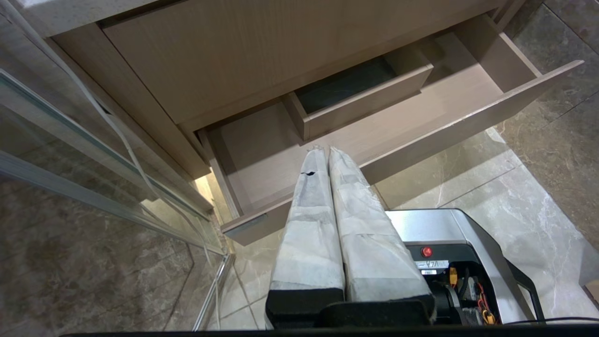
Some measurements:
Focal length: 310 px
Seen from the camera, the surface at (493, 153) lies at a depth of 119.0 cm.
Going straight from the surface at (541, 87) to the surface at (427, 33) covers 34.1 cm.
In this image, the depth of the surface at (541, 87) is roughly 81.0 cm.
